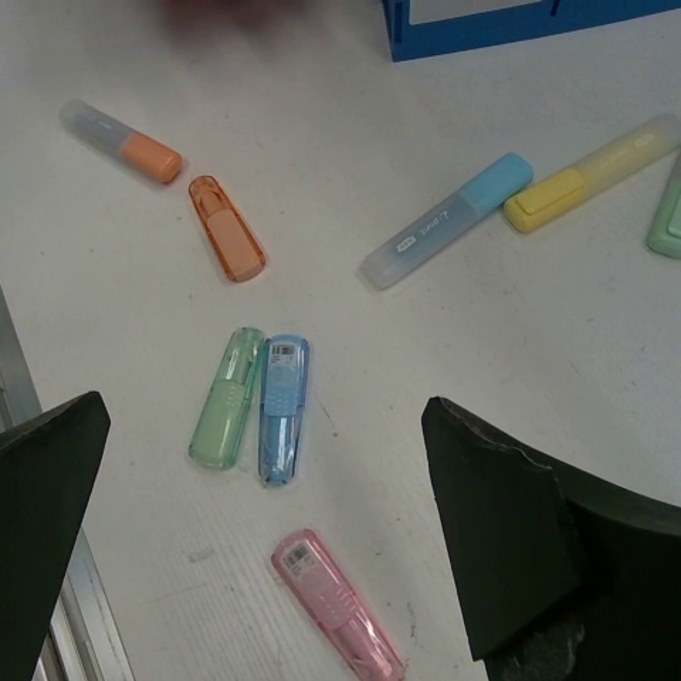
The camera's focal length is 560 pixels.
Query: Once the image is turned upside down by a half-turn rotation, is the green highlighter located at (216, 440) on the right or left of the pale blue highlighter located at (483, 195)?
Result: right
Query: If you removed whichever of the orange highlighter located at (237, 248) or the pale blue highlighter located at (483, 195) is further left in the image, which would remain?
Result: the pale blue highlighter
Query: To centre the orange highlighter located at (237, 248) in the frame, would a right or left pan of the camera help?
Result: left
